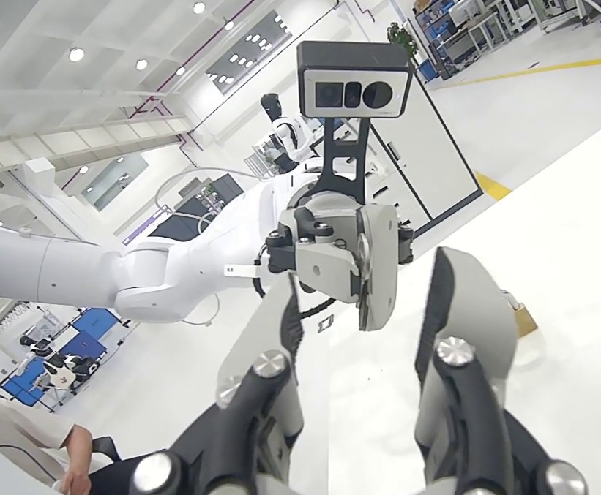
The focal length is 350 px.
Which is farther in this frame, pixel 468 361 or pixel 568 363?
pixel 568 363

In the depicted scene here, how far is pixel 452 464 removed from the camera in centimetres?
6.4

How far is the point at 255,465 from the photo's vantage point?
0.067 metres

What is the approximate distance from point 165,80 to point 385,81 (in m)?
7.051

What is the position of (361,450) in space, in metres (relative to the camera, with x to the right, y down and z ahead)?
(0.066, 0.218, 0.358)

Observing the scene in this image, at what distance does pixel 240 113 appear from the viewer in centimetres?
604.6

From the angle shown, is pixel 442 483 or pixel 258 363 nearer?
pixel 442 483

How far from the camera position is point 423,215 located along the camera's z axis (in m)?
2.209

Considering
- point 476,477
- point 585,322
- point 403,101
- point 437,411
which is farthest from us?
point 585,322

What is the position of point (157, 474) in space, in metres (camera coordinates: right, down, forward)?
(-0.029, 0.046, 0.069)

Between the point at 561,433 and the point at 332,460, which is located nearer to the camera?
the point at 561,433

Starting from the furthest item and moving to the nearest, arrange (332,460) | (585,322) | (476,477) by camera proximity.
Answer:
(332,460) > (585,322) > (476,477)

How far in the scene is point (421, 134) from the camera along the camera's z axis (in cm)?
201.6

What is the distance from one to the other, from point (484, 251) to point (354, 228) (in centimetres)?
33.8

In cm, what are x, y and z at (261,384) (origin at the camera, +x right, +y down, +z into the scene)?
(-0.9, 3.3, 8.4)

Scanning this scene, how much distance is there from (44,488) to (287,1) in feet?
22.979

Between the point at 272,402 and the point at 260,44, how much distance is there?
6945mm

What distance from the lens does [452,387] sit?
7.3cm

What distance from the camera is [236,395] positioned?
82 millimetres

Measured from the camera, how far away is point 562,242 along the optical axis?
373 millimetres

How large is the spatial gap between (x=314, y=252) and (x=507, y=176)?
97.04 inches

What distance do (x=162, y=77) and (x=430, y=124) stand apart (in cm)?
567.8

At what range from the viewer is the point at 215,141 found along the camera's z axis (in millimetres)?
6132
